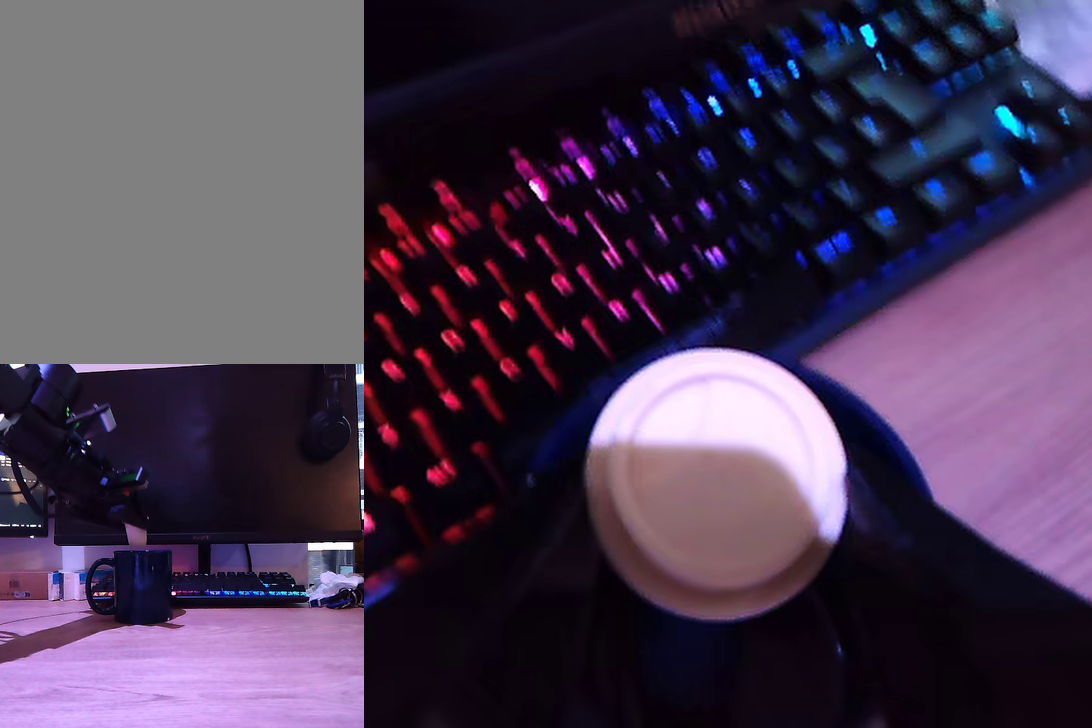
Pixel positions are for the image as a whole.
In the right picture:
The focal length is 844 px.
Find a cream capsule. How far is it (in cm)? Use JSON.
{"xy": [717, 477], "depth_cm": 11.5}
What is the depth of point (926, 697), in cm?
8.9
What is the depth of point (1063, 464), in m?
0.270
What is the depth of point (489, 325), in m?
0.261
